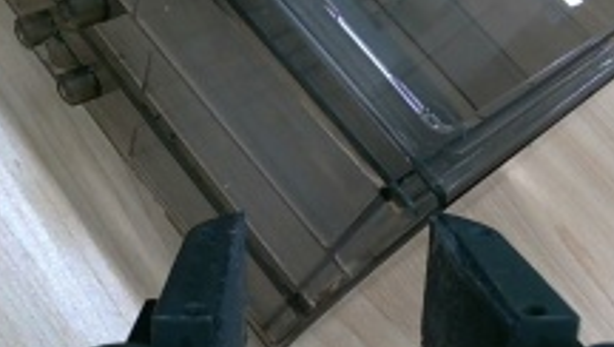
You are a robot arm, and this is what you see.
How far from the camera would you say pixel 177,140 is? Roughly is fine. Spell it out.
Seventeen centimetres.

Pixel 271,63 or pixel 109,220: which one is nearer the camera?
Pixel 271,63.

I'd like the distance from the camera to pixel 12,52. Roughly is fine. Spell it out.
Twenty-two centimetres.

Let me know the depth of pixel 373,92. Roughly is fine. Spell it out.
Eleven centimetres.

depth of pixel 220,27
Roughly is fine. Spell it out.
Twelve centimetres.

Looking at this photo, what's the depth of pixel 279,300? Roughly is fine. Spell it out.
Seventeen centimetres.

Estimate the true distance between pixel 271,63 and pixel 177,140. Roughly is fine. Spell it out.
Seven centimetres.

